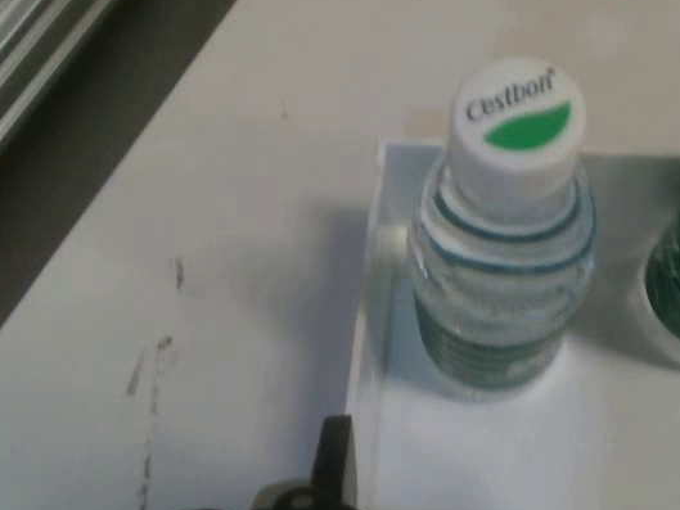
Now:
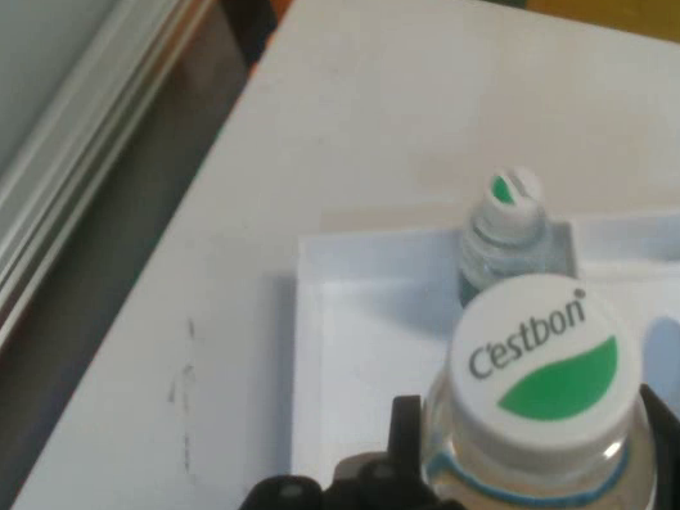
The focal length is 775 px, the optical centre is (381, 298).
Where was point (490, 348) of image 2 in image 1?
moved
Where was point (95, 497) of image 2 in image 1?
out of view
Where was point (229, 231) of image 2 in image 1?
[258, 126]
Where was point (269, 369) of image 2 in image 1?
[296, 359]
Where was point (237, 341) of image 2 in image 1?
[249, 304]
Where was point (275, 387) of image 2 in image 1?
[304, 391]
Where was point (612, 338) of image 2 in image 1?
moved
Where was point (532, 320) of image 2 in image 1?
moved
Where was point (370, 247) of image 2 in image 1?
hidden
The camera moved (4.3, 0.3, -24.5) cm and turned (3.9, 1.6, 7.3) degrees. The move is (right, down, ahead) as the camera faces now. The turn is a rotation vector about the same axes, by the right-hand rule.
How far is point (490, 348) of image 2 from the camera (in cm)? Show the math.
In image 1: it moved, so can't triangulate
Depth ≈ 14.7 cm
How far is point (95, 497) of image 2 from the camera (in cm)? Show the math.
In image 1: out of view, so can't triangulate
Depth ≈ 57.6 cm
